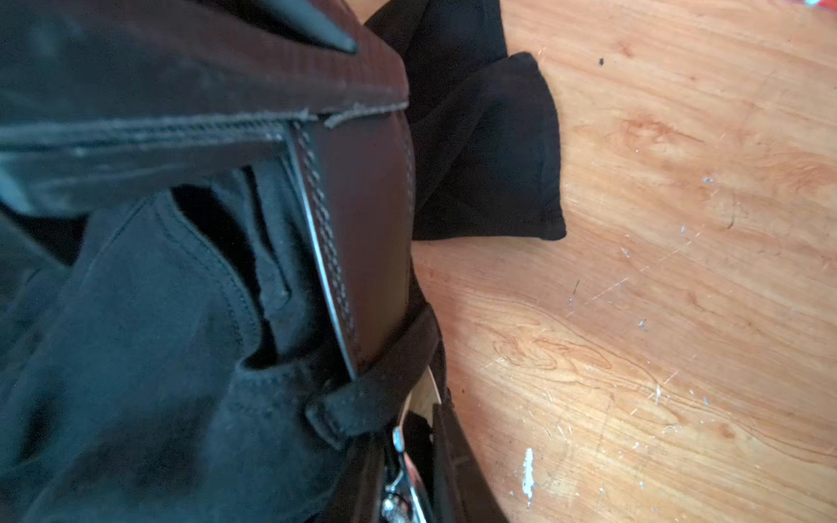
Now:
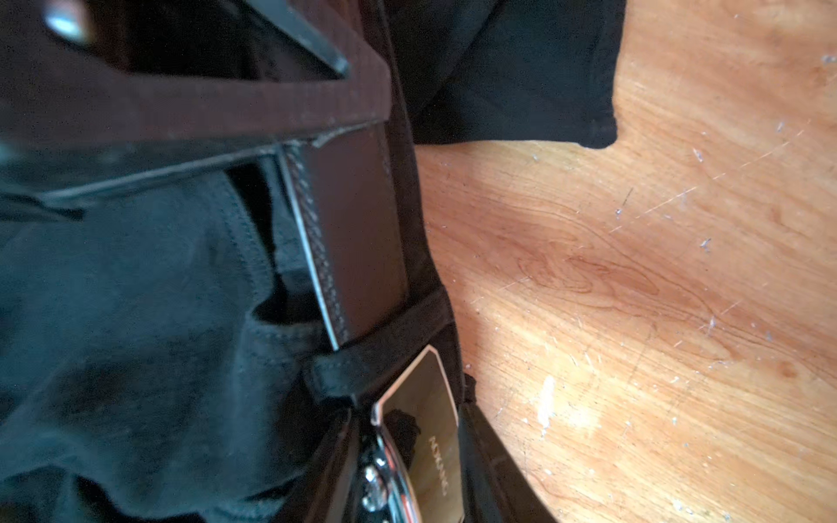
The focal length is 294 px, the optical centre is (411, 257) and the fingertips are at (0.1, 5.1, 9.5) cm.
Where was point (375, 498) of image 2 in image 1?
out of view
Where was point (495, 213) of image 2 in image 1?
[471, 304]
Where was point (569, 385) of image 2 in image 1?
[547, 456]
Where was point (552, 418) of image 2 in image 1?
[535, 488]
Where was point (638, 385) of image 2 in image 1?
[606, 452]
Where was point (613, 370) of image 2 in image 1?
[582, 439]
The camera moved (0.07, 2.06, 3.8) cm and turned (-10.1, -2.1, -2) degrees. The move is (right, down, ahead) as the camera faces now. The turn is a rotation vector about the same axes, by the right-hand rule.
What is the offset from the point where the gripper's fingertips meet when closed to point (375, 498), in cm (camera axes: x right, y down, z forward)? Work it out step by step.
Same point in image 1: out of view, so can't triangulate
Estimated depth ~ 8.2 cm
Right of the camera ~ -1.0 cm
Down from the camera ~ 6.3 cm
From the fingertips = (right, down, depth) - fingertips = (-1.0, 6.3, 8.2) - (0.1, 5.1, 9.5) = (-1.1, 1.2, -1.3) cm
Would the fingertips close on that exact spot? yes
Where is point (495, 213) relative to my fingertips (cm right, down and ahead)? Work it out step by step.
Same point in image 1: (471, 304)
Lens distortion: small, but non-square pixels can throw off triangulation
Estimated depth ~ 18.0 cm
Right of the camera ~ 5.1 cm
Down from the camera ~ -2.5 cm
From the fingertips = (right, down, depth) - fingertips = (5.1, -2.5, 18.0) - (0.1, 5.1, 9.5) = (5.0, -7.6, 8.5) cm
Would the fingertips close on that exact spot? no
